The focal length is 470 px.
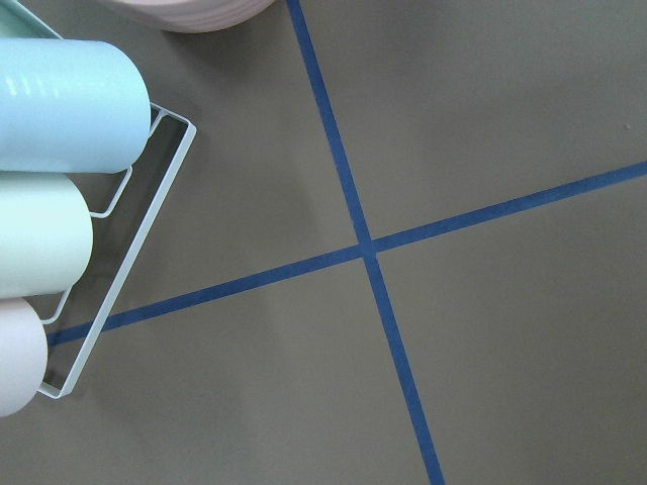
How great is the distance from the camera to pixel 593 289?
0.33m

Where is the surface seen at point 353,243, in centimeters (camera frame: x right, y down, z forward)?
(2.1, -0.2, 34.3)

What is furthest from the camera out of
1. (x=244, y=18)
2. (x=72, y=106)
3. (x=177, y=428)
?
(x=177, y=428)

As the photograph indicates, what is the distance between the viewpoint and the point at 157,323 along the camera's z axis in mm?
347

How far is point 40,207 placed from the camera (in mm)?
246

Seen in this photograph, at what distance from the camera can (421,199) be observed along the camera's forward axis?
0.34m

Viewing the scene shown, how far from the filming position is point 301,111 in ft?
1.16

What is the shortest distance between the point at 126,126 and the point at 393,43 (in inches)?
8.07

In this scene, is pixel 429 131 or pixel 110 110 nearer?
pixel 110 110

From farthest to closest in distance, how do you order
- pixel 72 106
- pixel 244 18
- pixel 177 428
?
pixel 177 428, pixel 244 18, pixel 72 106

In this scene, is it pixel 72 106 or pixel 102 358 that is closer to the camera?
pixel 72 106

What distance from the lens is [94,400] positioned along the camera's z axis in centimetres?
34.6

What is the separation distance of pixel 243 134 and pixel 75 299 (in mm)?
176

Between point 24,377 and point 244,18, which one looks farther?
point 244,18

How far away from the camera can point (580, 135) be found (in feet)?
1.11

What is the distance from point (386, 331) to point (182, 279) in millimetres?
154

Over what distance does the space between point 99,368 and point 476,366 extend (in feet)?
0.90

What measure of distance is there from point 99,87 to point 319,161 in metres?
0.16

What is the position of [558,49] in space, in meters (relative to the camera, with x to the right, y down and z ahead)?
(0.172, -0.144, 0.344)

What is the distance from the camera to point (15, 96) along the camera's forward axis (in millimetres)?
214

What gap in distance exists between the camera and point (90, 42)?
0.26 m

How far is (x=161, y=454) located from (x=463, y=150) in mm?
311

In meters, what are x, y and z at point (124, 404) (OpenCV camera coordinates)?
(-0.146, 0.117, 0.344)
